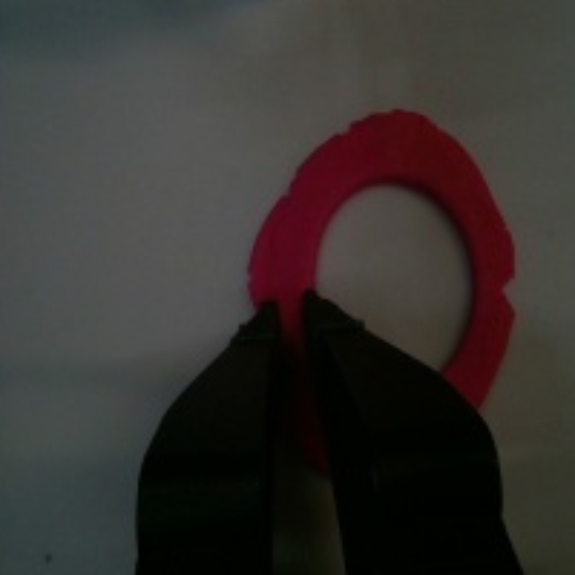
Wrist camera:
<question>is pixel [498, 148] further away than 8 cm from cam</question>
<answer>yes</answer>
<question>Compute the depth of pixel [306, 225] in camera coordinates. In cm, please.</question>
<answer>15.3 cm</answer>
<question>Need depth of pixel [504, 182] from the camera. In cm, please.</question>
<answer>15.7 cm</answer>
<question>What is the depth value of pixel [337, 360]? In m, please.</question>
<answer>0.103 m</answer>
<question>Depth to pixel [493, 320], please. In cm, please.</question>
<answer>14.9 cm</answer>
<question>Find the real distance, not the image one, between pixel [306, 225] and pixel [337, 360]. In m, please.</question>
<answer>0.058 m</answer>
